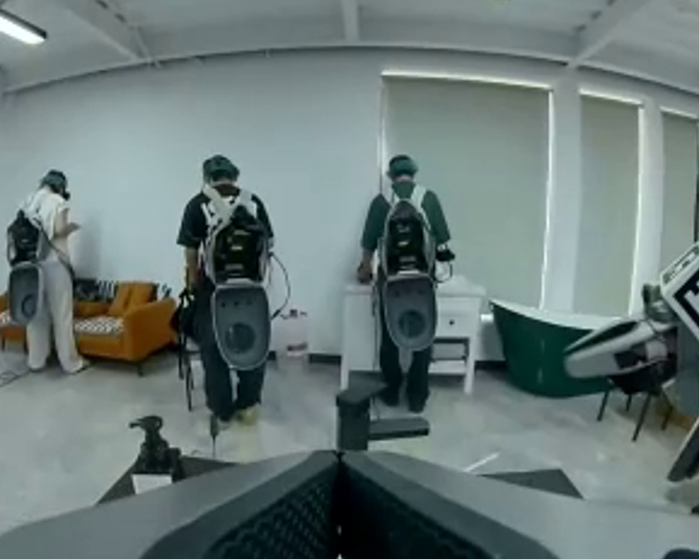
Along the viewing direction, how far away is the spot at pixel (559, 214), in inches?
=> 121.5 inches
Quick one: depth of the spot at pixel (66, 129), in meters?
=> 3.093 meters
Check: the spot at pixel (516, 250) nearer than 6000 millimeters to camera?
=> Yes
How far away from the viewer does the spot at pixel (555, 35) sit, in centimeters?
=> 257.5 centimeters
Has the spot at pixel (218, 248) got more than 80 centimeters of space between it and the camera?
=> Yes
